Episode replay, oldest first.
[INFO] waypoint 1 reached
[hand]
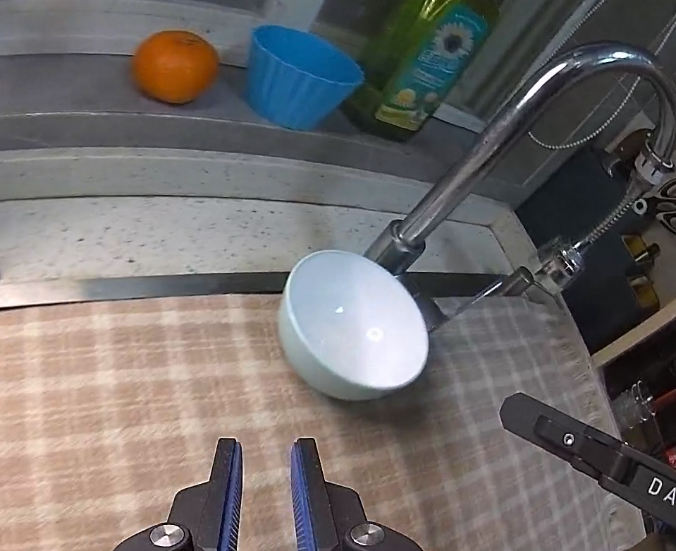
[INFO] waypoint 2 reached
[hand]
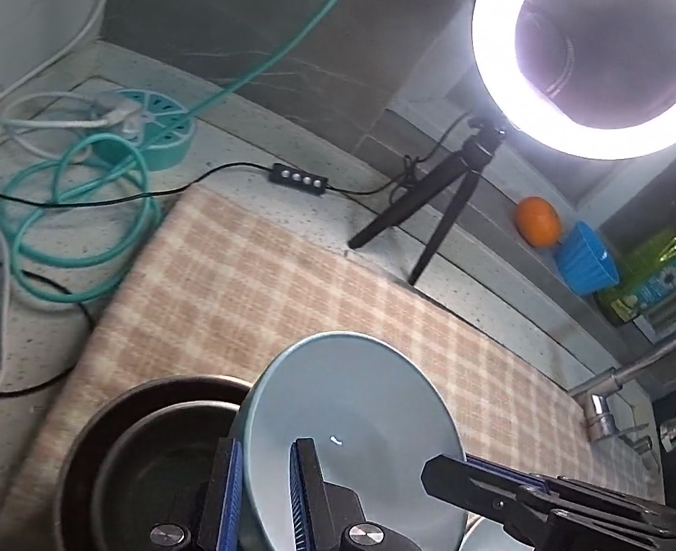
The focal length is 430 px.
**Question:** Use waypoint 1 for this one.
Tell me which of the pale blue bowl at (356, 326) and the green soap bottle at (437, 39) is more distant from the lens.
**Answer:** The green soap bottle.

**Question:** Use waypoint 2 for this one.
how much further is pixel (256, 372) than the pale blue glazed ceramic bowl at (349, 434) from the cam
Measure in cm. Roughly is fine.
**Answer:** 12 cm.

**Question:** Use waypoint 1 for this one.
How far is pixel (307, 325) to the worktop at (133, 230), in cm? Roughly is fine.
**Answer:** 18 cm.

